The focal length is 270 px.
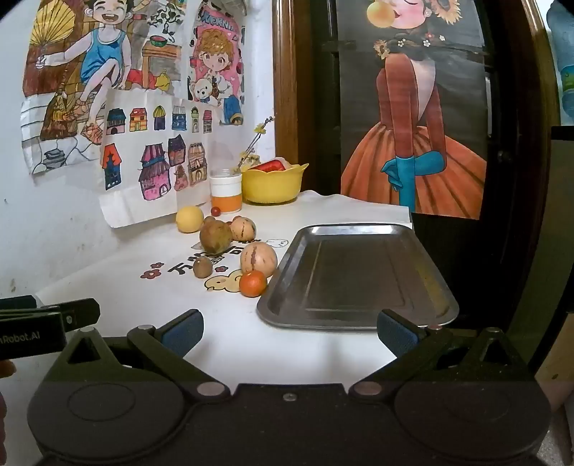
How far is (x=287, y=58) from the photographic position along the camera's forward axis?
2.359 feet

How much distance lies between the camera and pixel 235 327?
0.831 feet

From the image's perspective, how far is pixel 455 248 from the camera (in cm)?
97.7

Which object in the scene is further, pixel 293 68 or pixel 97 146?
pixel 293 68

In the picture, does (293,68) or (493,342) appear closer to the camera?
(493,342)

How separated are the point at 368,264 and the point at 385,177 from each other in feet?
2.369

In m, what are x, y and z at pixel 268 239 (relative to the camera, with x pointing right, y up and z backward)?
(-0.038, 0.015, -0.494)

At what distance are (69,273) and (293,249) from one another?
382mm

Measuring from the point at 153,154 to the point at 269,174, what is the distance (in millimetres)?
298

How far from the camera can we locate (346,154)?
991 millimetres

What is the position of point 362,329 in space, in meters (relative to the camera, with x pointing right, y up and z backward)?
(0.070, -0.079, -0.243)

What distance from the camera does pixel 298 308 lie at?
11.08 inches

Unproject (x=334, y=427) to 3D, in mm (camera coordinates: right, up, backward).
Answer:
(9, -35, -44)

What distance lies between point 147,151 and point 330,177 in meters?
0.752

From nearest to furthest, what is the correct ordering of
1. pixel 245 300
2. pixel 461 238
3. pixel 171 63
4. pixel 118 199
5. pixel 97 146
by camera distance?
pixel 245 300
pixel 97 146
pixel 118 199
pixel 171 63
pixel 461 238

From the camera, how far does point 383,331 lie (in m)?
0.117

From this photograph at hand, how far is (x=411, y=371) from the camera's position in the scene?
0.060m

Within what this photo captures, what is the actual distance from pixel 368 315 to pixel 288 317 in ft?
0.265

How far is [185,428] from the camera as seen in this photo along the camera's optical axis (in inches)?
1.61

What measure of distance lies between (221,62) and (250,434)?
0.809 metres

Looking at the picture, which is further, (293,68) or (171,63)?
(293,68)

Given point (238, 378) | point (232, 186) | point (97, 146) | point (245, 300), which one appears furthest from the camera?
point (232, 186)

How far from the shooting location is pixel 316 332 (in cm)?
24.6
